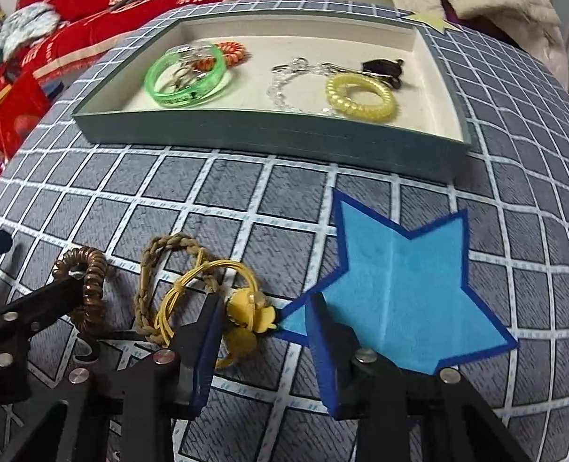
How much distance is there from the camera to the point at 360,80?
0.205m

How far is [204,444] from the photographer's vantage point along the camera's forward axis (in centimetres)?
9.8

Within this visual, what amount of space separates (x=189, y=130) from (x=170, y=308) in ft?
0.375

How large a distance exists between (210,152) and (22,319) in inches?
6.03

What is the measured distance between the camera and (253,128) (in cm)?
16.4

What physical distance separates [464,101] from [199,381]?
0.290 metres

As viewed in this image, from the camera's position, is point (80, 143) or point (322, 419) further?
point (80, 143)

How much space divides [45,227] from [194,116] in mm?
142

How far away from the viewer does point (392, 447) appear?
0.046 meters

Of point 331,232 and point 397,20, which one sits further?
point 397,20

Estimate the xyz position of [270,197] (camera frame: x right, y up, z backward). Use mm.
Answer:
(-8, 19, -163)

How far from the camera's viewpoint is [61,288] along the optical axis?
10.9 cm

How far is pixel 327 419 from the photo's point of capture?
10.4cm

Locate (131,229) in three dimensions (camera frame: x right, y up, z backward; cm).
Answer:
(-9.2, 0.1, -15.8)

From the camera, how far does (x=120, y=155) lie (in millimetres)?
194

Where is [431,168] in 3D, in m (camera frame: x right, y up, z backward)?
(0.089, 0.038, -0.157)

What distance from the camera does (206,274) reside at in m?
0.137

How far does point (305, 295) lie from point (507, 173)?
17.8 centimetres

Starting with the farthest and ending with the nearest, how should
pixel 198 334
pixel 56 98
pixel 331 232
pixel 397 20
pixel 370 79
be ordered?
pixel 56 98, pixel 397 20, pixel 370 79, pixel 331 232, pixel 198 334

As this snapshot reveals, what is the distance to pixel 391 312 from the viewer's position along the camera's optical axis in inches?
5.00

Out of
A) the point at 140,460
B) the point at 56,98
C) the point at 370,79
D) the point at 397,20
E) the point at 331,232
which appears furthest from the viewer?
the point at 56,98

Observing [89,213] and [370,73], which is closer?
[89,213]

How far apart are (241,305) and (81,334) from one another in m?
0.095
